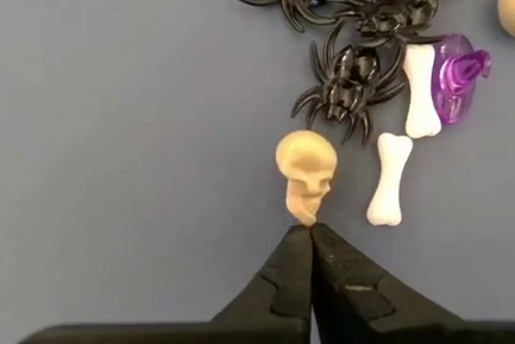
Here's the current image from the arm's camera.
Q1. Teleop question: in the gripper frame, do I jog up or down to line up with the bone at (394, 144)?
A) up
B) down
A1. A) up

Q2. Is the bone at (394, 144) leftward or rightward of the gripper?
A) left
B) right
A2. B) right

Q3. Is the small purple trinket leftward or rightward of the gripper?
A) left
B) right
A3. B) right

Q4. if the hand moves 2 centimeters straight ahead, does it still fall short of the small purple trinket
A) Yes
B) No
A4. B) No

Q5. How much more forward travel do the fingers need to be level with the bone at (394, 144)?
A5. 0.6 centimeters.

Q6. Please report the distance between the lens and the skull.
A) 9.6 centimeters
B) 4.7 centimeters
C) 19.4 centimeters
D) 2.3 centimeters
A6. A) 9.6 centimeters

